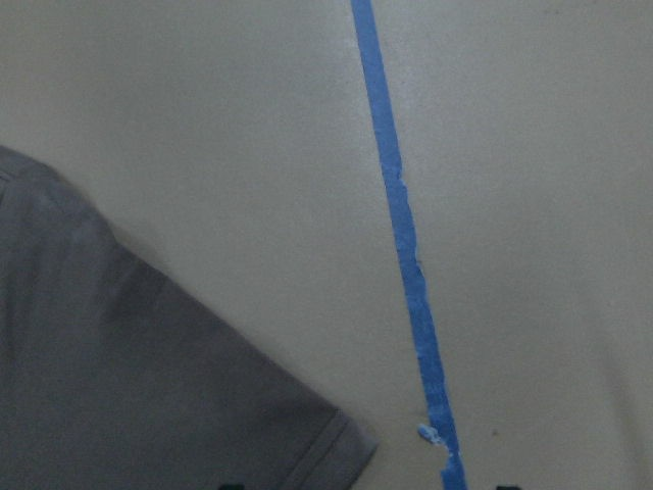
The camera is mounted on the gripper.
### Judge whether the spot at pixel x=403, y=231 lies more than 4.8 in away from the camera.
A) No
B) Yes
B)

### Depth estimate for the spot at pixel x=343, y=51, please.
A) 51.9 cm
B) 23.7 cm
B)

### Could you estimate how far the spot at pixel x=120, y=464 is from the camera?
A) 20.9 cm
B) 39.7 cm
A)

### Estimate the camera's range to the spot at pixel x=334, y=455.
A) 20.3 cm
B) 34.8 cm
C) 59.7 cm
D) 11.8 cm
A)

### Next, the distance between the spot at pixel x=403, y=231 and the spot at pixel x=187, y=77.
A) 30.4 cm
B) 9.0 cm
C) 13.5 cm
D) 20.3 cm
C)

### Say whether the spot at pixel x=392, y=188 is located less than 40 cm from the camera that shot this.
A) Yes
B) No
A)

